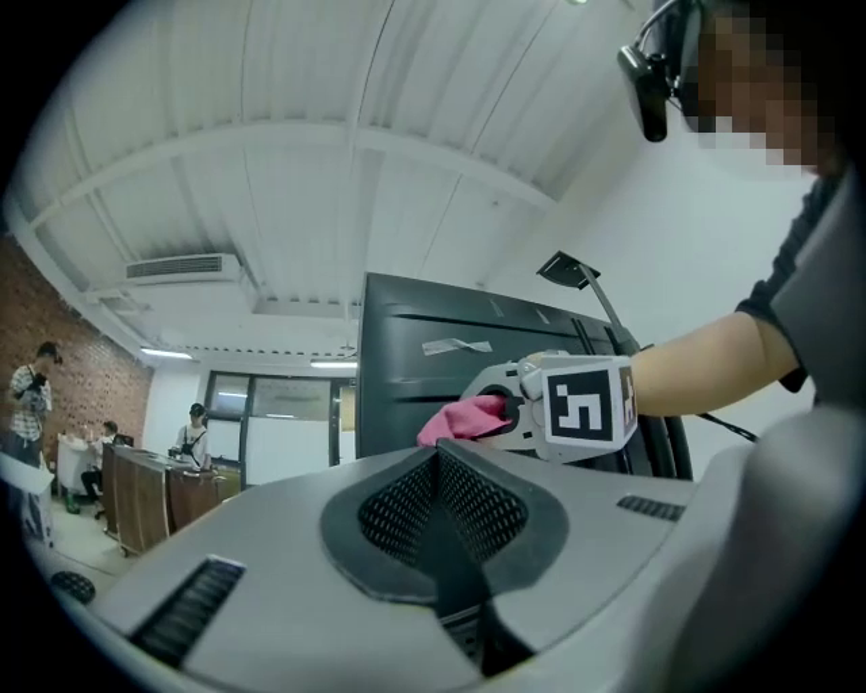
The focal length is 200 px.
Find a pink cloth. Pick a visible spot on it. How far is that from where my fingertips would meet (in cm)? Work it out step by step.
Where the fingertips would meet: at (447, 438), depth ≈ 11.0 cm
Pink cloth: at (474, 417), depth ≈ 21.2 cm
Forward = object depth - fingertip depth = 21.2 - 11.0 = 10.2 cm
Right of the fingertips ≈ 3.6 cm
Down from the fingertips ≈ 2.6 cm
Distance = √(forward² + right² + down²) = √(10.2² + 3.6² + 2.6²) = 11.1 cm
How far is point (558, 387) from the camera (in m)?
0.15
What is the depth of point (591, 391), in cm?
12.6
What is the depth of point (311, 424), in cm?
326.9
